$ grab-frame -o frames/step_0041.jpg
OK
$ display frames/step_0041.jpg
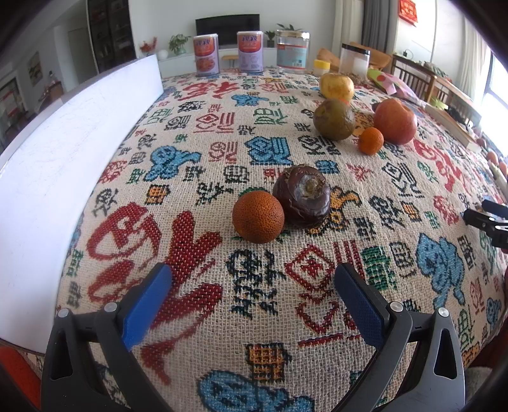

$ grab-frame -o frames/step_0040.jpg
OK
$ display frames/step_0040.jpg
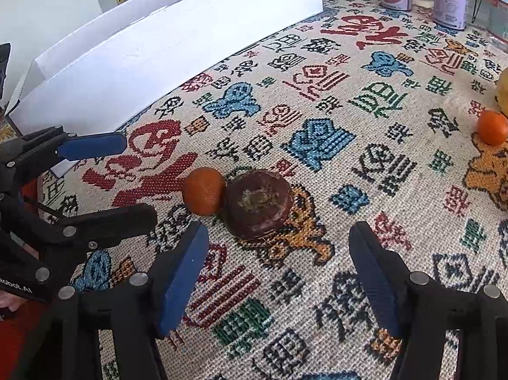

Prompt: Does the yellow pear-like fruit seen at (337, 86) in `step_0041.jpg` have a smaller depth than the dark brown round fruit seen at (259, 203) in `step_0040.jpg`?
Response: no

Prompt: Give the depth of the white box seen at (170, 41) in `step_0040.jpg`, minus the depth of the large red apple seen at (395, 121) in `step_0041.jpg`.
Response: 3.3 inches

